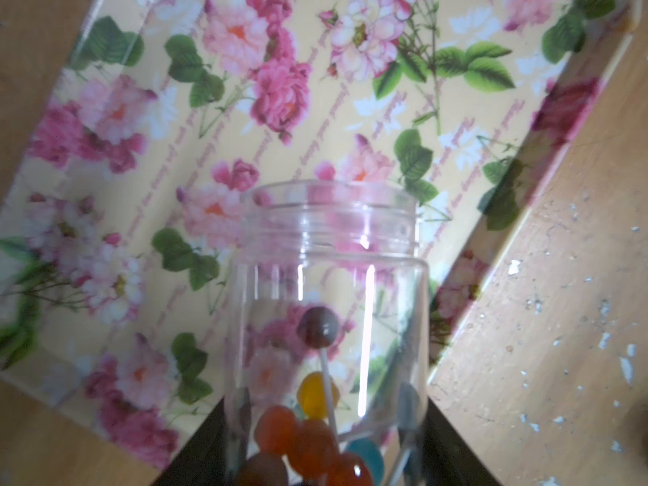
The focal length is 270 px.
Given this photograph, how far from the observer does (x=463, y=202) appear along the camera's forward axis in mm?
138

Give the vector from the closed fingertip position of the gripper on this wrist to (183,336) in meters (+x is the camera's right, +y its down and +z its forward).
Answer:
(-0.070, -0.007, 0.043)

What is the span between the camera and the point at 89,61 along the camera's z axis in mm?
124

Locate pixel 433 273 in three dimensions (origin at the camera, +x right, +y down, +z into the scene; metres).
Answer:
(0.056, 0.015, 0.140)

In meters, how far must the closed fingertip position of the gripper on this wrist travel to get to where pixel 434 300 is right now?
0.079

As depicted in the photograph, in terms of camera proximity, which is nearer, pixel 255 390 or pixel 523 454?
pixel 255 390

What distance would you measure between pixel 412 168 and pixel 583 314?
0.117 metres

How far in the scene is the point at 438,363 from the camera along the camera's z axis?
0.439 ft

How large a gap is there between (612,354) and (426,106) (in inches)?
6.25

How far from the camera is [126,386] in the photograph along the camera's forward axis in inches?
5.43

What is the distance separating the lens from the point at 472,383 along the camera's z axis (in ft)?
0.479

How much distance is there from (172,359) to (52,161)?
107 millimetres

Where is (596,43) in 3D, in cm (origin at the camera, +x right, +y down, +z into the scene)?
(12.8, -8.8, 13.1)

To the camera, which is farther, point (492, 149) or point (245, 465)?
point (492, 149)

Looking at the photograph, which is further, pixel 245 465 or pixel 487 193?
pixel 487 193

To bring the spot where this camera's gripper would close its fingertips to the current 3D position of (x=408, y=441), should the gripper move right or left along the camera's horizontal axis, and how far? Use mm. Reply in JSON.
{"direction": "right", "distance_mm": 21}

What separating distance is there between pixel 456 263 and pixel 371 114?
0.081 metres

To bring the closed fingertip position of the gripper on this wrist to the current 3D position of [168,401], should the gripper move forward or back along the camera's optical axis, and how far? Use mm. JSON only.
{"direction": "forward", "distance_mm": 44}

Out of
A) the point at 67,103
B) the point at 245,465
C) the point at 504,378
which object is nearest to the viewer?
the point at 245,465

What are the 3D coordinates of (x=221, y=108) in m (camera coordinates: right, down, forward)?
(-0.049, -0.061, 0.131)

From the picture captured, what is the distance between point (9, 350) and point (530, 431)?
27.3 cm

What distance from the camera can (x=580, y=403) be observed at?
14.9cm

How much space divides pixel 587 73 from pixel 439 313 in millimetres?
125

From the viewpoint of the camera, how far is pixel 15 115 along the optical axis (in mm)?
133

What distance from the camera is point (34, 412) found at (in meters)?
0.140

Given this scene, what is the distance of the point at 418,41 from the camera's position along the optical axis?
0.434 feet

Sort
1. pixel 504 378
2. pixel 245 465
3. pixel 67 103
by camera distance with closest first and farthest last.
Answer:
pixel 245 465 < pixel 67 103 < pixel 504 378
